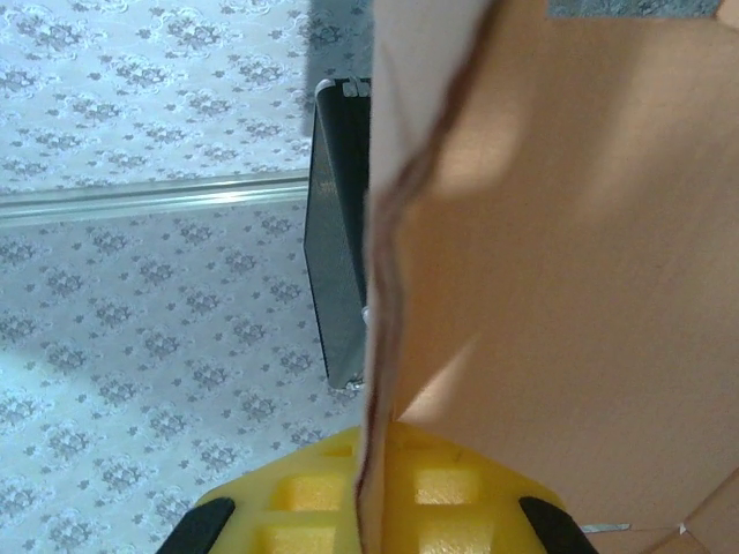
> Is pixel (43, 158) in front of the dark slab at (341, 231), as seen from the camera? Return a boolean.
False
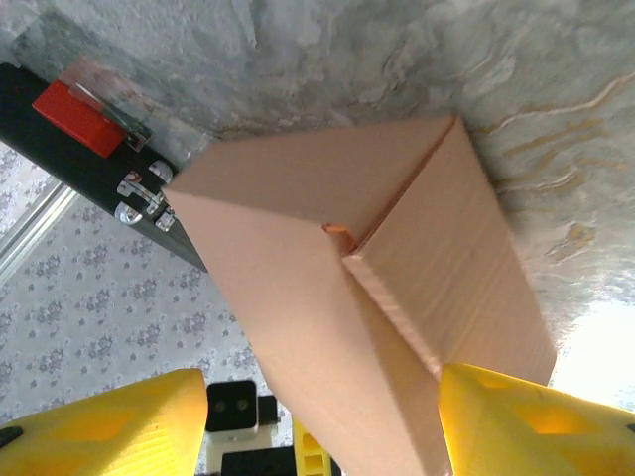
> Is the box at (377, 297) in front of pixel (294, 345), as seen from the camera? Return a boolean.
True
